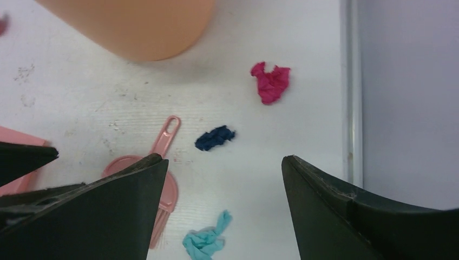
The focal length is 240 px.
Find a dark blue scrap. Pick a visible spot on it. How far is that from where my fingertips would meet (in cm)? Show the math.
Where the fingertips would meet: at (222, 158), depth ≈ 14.9 cm
Dark blue scrap: at (215, 137), depth ≈ 35.1 cm
Forward = object depth - fingertip depth = 35.1 - 14.9 = 20.2 cm
Right of the fingertips ≈ -1.6 cm
Down from the fingertips ≈ -0.6 cm
Total distance = sqrt(forward^2 + right^2 + down^2) = sqrt(20.2^2 + (-1.6)^2 + (-0.6)^2) = 20.3 cm
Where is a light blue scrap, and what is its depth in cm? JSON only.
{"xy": [208, 238], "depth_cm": 34.4}
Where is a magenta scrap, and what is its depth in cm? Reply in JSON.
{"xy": [270, 81], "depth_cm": 35.1}
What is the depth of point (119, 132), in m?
0.367
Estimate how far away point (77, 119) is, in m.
0.370
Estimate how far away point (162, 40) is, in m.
0.307
